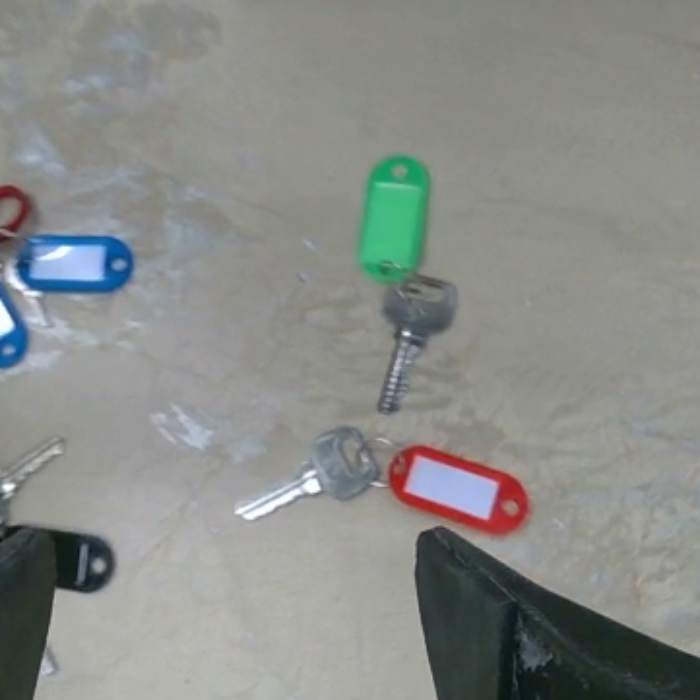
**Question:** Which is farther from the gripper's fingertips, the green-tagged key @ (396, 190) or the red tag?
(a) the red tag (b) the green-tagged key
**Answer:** (b)

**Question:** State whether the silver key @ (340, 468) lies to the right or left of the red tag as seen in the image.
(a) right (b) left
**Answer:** (b)

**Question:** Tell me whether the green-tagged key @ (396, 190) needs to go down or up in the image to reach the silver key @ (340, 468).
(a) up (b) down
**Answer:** (b)

